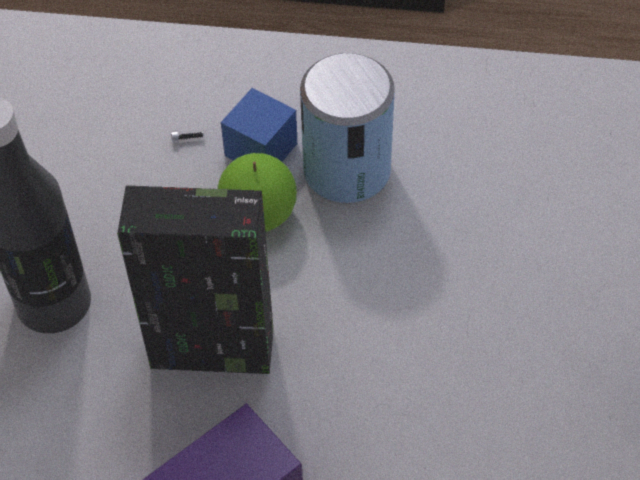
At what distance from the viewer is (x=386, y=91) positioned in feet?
3.393

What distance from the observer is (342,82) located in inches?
40.95

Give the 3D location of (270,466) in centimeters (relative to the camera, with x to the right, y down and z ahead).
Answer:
(-3.4, 15.7, 92.5)

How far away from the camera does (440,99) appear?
1.173 m

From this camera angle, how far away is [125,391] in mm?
1013

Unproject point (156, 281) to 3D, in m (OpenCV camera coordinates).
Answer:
(-0.113, 0.029, 0.918)

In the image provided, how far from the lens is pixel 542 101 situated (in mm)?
1170

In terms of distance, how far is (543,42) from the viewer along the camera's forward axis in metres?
2.095

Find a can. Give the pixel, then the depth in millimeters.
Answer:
(347, 127), 1023 millimeters

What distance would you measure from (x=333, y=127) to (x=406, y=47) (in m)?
0.213

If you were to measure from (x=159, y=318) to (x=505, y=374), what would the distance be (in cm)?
26.7

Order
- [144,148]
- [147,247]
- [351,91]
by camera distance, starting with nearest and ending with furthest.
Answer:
[147,247], [351,91], [144,148]

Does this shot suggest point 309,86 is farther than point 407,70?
No

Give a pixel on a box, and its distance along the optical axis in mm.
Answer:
(199, 277), 911 mm

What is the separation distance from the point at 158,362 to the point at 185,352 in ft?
0.093

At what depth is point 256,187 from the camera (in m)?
1.050

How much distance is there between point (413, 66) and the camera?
119.5 cm

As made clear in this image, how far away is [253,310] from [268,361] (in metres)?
0.073

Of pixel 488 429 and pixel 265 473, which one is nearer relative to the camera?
pixel 265 473
